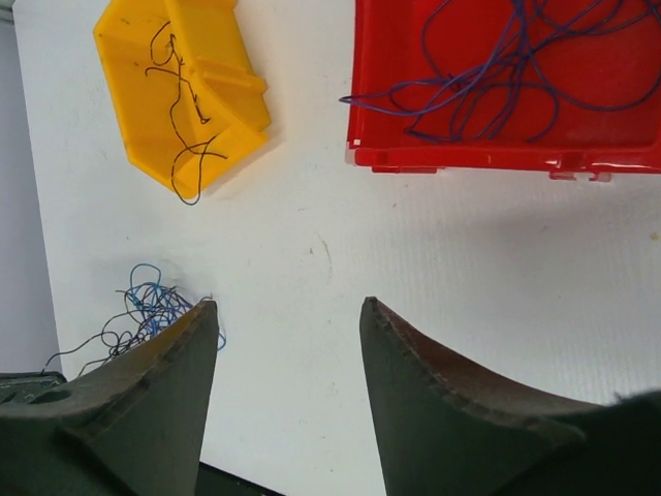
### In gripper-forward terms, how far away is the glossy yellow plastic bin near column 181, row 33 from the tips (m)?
0.260 m

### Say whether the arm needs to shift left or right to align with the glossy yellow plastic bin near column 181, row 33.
left

